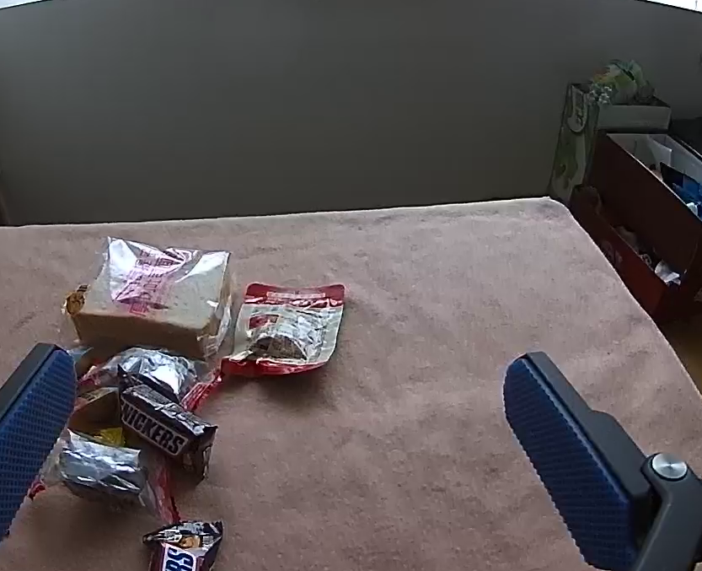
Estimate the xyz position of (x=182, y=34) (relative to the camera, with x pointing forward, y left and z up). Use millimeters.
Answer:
(746, 272, 408)

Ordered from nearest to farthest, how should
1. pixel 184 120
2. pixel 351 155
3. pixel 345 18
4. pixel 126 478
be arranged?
pixel 126 478 → pixel 345 18 → pixel 184 120 → pixel 351 155

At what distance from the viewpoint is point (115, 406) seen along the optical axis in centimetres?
29.5

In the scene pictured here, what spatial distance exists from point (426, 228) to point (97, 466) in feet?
1.16

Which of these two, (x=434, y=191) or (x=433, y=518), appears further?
(x=434, y=191)

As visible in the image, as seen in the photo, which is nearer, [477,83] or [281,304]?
[281,304]

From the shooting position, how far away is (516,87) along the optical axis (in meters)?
0.89

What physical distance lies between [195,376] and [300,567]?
140 mm

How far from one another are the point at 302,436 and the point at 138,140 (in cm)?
73.1

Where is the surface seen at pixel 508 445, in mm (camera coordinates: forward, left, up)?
(301, -98, -101)

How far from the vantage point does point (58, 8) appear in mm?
674

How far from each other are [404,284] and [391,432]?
0.15 meters

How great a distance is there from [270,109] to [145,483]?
28.65 inches

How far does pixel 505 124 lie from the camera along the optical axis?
937 mm

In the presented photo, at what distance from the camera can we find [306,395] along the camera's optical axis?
13.15 inches

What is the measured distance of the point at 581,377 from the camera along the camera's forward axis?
34.0cm

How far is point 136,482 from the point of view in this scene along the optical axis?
24.7cm

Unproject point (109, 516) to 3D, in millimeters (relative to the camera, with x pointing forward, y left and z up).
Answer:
(249, 129, -135)

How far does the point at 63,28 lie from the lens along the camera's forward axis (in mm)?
698

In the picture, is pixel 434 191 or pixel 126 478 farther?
pixel 434 191

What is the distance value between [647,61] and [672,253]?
47.1 cm

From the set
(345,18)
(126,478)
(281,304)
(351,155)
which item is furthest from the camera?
(351,155)

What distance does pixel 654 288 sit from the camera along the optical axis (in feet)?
2.33
